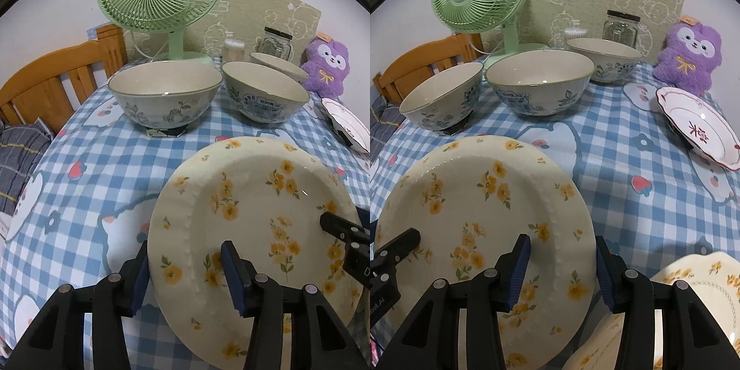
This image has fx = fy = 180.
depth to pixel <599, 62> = 0.201 meters.
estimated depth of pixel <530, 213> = 0.126 meters.
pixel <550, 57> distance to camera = 0.199 meters.
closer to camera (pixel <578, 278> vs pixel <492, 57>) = Pixel <578, 278>.
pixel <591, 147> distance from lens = 0.186 meters.
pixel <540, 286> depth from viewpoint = 0.102 meters.
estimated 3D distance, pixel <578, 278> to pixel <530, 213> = 0.057 meters.
